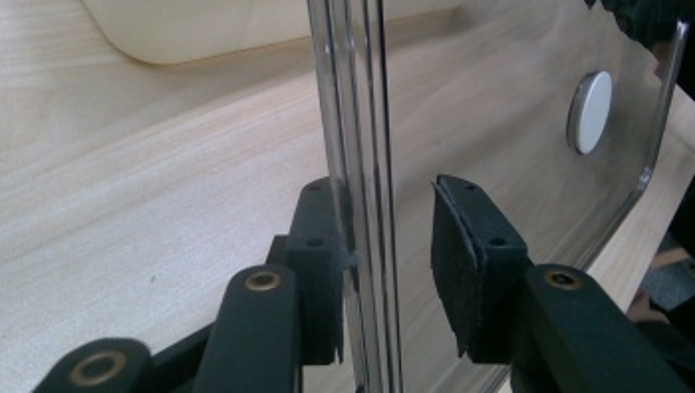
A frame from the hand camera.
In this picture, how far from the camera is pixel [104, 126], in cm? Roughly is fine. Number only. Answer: 18
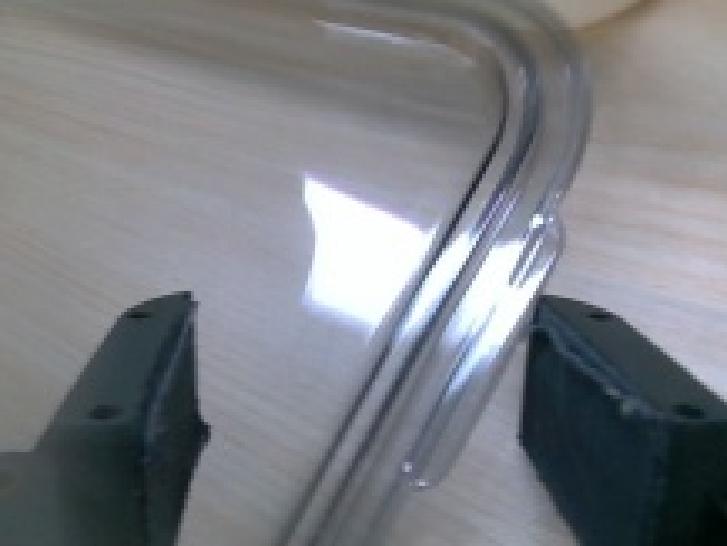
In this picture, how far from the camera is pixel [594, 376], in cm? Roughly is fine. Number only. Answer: 8
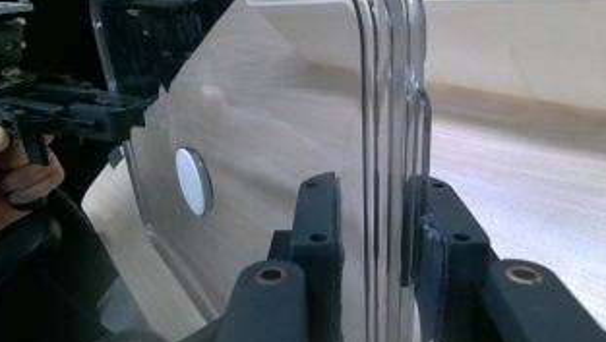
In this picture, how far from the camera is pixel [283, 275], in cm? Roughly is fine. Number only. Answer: 7
